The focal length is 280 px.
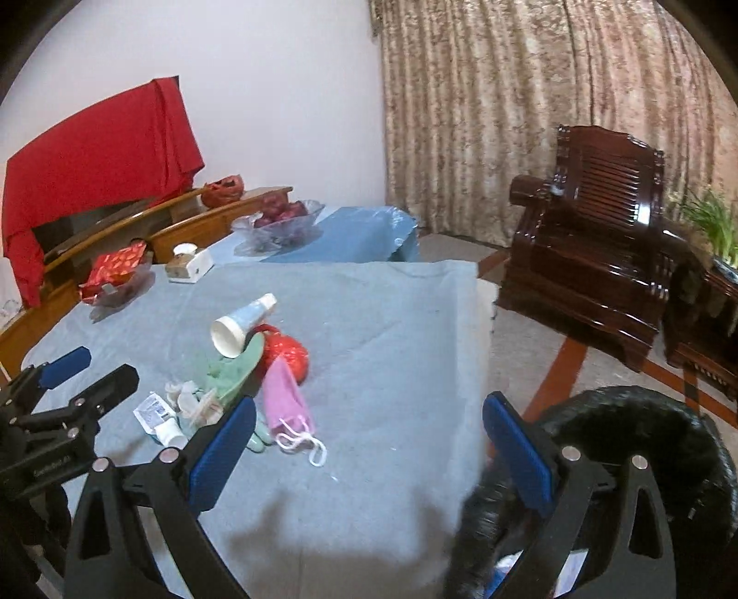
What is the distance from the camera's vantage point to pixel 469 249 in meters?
1.96

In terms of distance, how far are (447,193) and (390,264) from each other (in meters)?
1.94

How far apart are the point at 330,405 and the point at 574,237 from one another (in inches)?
57.87

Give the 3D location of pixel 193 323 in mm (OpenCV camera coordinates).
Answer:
(-313, 16, 436)

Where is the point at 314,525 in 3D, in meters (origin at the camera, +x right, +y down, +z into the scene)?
(-0.042, 0.161, 0.169)

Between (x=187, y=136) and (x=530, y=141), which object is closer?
(x=187, y=136)

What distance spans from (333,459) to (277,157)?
1.99m

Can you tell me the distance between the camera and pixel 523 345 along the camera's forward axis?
41.05 inches

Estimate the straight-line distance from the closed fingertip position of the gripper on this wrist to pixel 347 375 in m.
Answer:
0.18

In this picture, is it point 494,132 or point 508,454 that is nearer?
point 508,454

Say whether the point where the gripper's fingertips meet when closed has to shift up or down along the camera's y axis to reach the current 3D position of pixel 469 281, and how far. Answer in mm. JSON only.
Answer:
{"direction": "up", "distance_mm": 85}

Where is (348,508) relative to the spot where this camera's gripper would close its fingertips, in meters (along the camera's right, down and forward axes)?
(-0.017, 0.113, 0.051)

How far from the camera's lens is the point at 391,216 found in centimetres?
98.1

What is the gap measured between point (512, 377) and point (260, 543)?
977 mm

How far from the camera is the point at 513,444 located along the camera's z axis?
0.258ft

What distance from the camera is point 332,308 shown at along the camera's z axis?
42.7 centimetres

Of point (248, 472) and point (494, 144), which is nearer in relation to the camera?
point (248, 472)

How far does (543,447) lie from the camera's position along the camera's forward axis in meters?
0.07

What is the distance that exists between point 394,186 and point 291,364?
2507mm

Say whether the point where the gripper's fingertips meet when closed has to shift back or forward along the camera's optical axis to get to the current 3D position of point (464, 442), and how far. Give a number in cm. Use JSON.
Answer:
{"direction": "forward", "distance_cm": 7.5}

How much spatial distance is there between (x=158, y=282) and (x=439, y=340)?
749 mm

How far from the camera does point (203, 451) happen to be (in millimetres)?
67

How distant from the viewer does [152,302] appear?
53.0 cm

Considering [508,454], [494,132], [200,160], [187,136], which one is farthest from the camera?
[494,132]

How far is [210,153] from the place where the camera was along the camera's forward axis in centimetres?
133.3

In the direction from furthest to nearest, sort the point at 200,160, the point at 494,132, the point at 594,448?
the point at 494,132 > the point at 200,160 > the point at 594,448

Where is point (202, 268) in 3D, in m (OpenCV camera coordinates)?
(-0.415, -0.114, 0.612)
